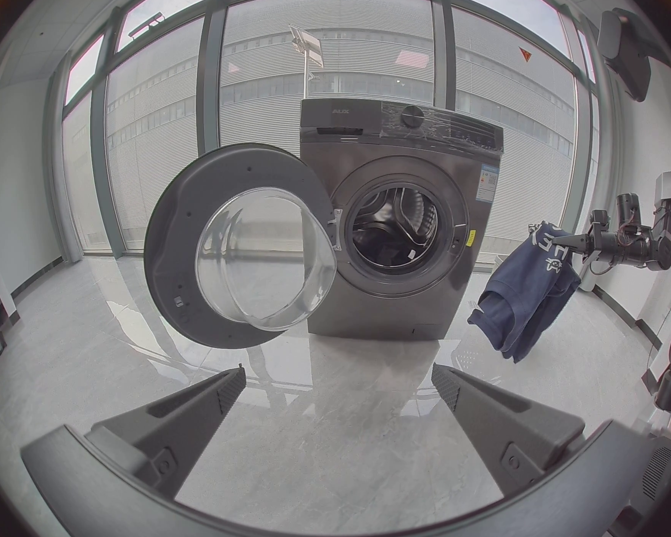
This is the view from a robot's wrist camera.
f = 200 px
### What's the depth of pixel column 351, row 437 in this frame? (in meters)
0.462 metres

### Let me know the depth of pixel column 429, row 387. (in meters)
0.596 metres

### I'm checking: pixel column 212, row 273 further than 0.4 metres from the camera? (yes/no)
no

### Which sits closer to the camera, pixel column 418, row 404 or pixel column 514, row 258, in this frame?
pixel column 514, row 258

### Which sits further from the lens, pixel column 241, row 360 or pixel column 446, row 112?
pixel column 241, row 360

